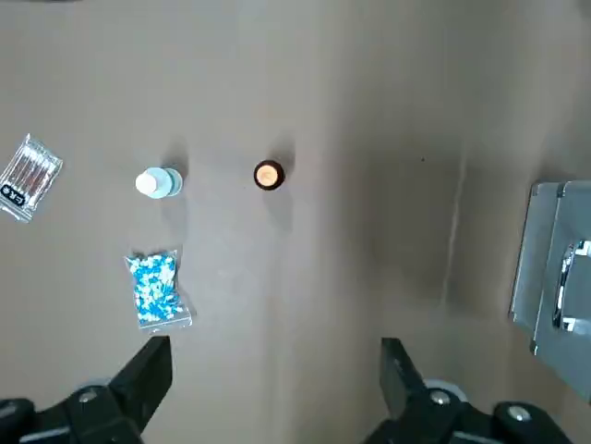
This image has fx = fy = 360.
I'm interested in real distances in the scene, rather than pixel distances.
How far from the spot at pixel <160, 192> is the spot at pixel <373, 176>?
338 mm.

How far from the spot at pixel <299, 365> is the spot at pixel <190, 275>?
252 mm.

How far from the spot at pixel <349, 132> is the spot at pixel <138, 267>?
418 mm.

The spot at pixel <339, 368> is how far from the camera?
645 mm.

